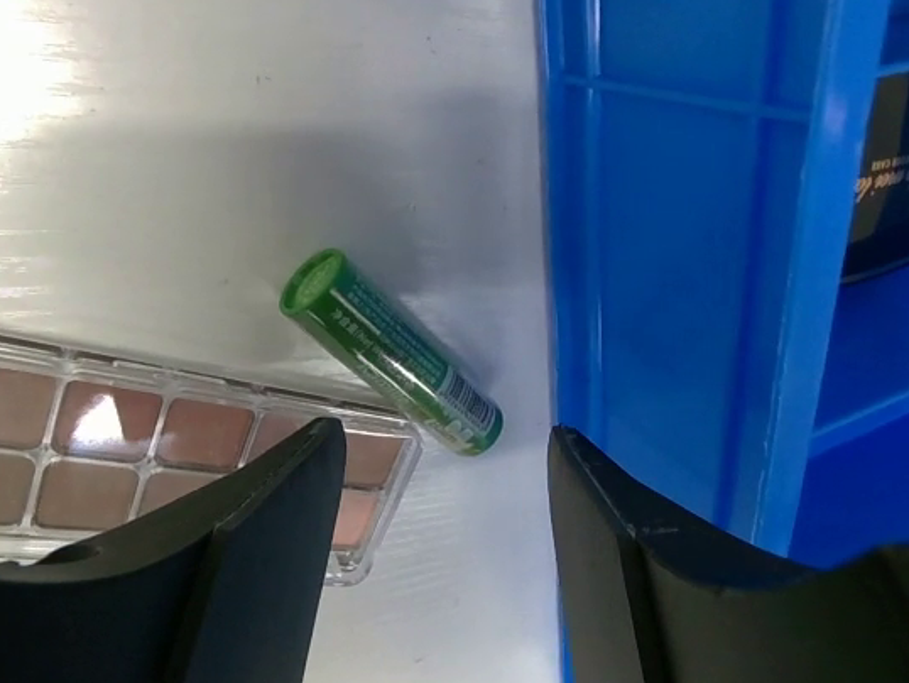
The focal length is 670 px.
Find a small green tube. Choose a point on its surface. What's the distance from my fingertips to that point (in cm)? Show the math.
Where the fingertips would meet: at (441, 435), depth ≈ 14.9 cm
Small green tube: at (326, 296), depth ≈ 14.2 cm
Forward = object depth − fingertip depth = 14.2 − 14.9 = -0.7 cm
Right of the fingertips ≈ -2.4 cm
Down from the fingertips ≈ -3.0 cm
Straight-line distance = √(forward² + right² + down²) = √((-0.7)² + (-2.4)² + (-3.0)²) = 3.9 cm
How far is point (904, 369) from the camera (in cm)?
18.0
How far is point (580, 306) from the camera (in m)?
0.176
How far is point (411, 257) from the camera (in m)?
0.166
